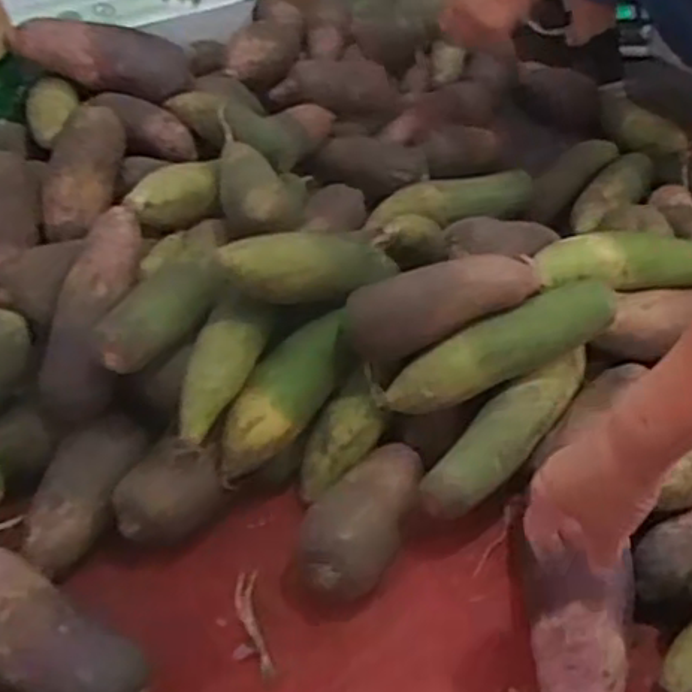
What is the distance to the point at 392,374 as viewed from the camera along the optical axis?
0.739 metres

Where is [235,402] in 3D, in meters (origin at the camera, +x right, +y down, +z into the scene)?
(-0.090, 0.046, 0.711)

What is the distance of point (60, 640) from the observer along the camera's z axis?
587mm

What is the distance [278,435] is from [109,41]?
0.540 m

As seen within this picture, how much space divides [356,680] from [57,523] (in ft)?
0.857

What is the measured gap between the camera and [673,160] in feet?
3.523

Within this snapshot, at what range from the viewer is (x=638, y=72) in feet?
4.610

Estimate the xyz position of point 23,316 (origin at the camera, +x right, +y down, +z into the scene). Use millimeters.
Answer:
(-268, -25, 732)

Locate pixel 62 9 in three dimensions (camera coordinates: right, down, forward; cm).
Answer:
(-37.5, -44.4, 116.2)

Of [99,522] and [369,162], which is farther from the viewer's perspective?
[369,162]

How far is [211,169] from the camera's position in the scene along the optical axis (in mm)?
854

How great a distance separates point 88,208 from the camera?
0.859 meters

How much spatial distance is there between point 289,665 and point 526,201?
1.998ft

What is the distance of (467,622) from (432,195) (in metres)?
0.506

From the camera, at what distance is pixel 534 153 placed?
3.888 ft

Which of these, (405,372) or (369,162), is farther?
(369,162)

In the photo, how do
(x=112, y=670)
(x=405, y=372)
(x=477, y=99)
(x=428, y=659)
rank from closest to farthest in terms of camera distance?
(x=112, y=670) < (x=428, y=659) < (x=405, y=372) < (x=477, y=99)

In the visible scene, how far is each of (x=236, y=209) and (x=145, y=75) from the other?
370 millimetres

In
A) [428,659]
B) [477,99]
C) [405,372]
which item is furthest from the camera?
[477,99]

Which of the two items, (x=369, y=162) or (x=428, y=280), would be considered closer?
(x=428, y=280)

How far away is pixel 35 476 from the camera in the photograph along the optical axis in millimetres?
746

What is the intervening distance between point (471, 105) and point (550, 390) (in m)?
0.591

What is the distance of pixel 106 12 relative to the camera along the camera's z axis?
1.165m
